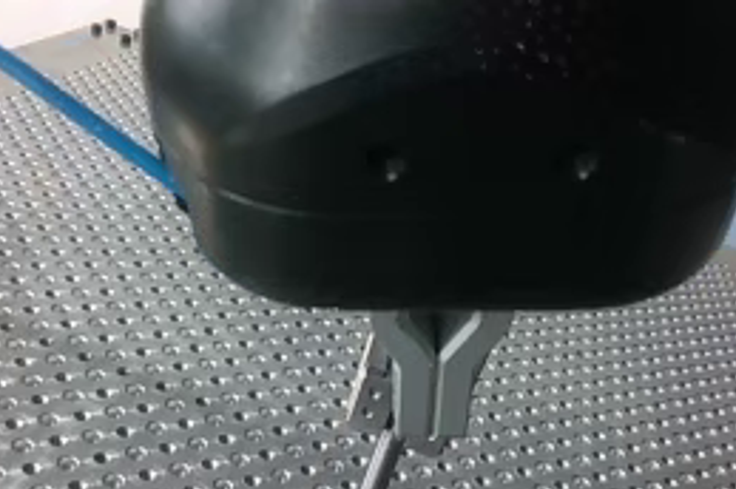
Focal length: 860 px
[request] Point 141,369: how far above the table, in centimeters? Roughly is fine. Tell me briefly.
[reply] It's 0 centimetres up.
